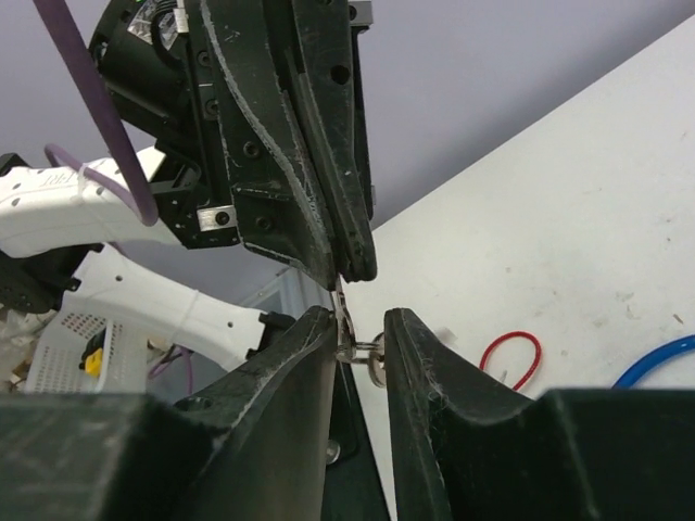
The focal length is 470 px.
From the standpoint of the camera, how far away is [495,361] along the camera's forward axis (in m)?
0.522

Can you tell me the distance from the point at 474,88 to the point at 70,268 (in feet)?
1.953

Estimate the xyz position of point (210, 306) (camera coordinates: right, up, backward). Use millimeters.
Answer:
(-149, -50, -519)

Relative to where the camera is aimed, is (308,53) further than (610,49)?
No

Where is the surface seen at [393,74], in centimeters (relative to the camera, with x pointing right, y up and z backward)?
(6.8, 27.2, -68.4)

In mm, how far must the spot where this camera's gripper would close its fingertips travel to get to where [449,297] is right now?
486

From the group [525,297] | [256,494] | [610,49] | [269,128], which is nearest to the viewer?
[256,494]

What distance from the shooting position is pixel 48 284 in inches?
17.59

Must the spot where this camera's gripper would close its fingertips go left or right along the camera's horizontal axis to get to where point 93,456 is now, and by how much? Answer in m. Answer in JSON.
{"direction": "left", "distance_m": 0.021}

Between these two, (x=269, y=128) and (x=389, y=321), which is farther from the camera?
(x=269, y=128)

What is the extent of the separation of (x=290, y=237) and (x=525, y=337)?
41.9 cm

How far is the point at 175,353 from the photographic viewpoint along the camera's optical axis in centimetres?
88.9

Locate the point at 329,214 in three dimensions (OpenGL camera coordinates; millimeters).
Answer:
(-5, 14, -147)

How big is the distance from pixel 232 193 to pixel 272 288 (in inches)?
26.80

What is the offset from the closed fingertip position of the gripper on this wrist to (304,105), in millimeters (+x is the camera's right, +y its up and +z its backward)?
(-19, 73, -19)

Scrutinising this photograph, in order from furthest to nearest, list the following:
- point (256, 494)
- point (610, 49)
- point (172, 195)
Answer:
point (610, 49), point (172, 195), point (256, 494)

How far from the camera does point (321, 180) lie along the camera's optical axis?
0.503ft

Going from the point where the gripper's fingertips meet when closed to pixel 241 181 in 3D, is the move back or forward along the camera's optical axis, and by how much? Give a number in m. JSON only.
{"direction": "forward", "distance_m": 0.041}

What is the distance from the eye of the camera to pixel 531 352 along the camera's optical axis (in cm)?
50.4

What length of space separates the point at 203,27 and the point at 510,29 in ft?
2.043

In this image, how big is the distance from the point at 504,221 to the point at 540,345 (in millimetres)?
200

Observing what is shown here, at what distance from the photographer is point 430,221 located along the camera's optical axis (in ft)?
2.385

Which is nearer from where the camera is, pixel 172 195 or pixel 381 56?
pixel 172 195

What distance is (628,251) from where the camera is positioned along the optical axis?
50.9 centimetres

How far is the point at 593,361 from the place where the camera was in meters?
0.460

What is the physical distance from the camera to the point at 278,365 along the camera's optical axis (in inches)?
3.75

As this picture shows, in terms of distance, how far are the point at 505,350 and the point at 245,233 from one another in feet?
1.348
